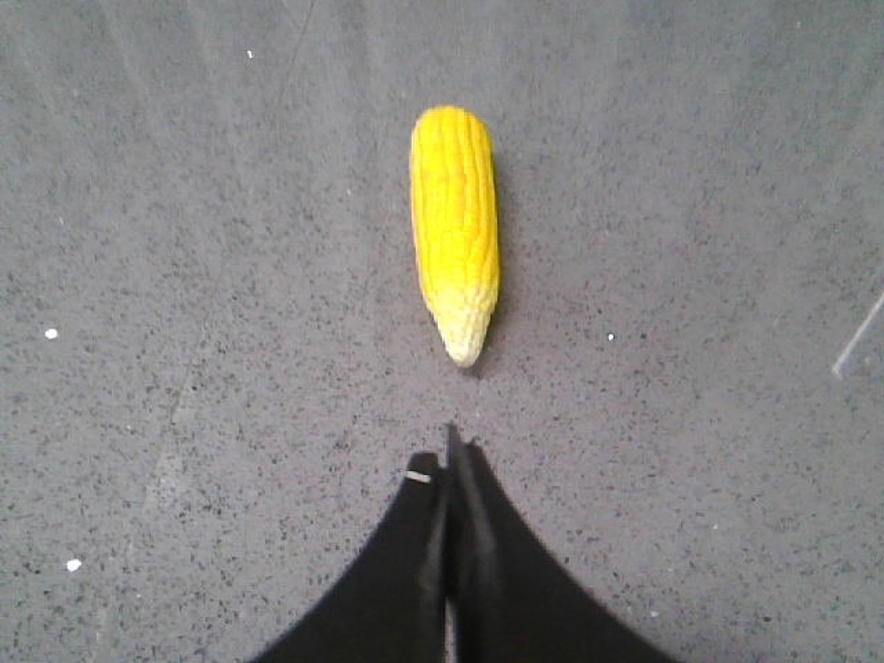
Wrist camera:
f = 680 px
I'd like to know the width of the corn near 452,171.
4.5 cm

